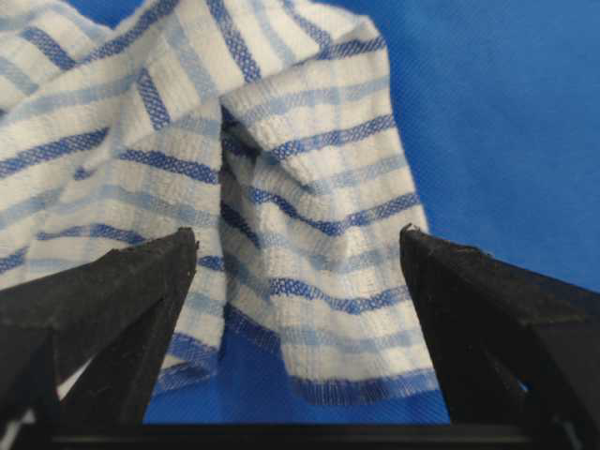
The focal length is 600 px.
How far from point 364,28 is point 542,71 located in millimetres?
60

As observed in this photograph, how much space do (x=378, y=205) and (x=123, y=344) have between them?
9.0 centimetres

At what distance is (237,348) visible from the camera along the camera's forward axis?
19.2 cm

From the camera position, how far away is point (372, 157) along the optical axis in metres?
0.186

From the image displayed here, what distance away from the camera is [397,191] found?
18.5 centimetres

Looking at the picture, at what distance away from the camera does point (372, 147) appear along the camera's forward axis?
187 mm

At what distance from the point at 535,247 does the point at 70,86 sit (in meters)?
0.151

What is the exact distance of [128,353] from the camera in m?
0.127

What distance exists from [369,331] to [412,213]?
0.039 m

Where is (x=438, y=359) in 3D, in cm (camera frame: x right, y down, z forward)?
(3.5, 3.3, 14.1)

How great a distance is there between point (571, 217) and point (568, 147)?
0.022 m

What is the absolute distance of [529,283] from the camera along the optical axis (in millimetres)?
103

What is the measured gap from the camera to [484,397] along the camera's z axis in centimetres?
11.8

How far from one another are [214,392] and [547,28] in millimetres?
158

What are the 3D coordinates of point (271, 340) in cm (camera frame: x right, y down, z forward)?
(-0.6, 3.8, 19.1)

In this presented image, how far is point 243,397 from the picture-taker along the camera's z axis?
19.0 centimetres

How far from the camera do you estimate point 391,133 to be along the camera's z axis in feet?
0.613

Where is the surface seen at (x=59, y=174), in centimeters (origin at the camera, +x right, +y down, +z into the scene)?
(-7.1, -1.4, 18.4)
